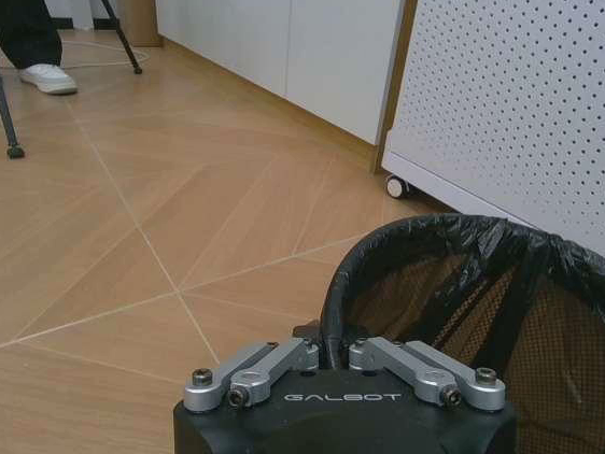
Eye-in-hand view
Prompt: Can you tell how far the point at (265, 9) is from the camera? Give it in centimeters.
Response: 122 cm

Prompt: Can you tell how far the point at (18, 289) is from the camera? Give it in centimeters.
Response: 59 cm

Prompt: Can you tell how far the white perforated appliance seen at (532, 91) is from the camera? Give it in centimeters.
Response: 62 cm

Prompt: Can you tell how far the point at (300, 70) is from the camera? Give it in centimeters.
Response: 114 cm

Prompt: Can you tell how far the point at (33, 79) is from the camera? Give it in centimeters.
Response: 141 cm

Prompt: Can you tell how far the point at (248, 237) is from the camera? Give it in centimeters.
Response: 73 cm

